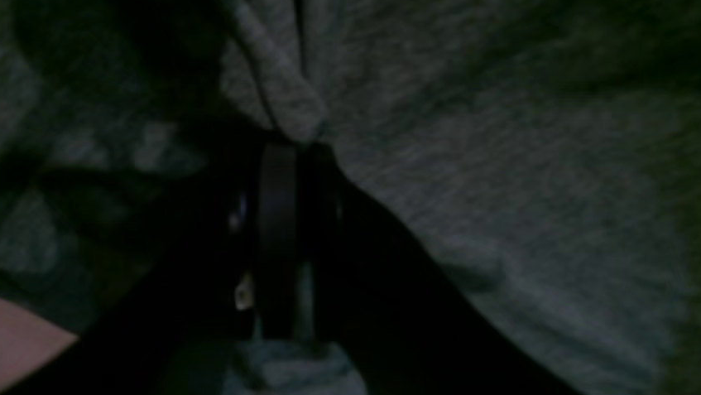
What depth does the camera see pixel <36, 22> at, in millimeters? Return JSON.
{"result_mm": 98}
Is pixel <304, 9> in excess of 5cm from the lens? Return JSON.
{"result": true}
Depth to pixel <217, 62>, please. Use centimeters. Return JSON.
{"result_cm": 10.0}
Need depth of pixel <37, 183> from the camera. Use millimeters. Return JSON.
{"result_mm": 112}
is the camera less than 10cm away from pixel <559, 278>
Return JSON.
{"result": false}
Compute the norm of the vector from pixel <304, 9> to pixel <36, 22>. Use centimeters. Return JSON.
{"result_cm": 6.3}
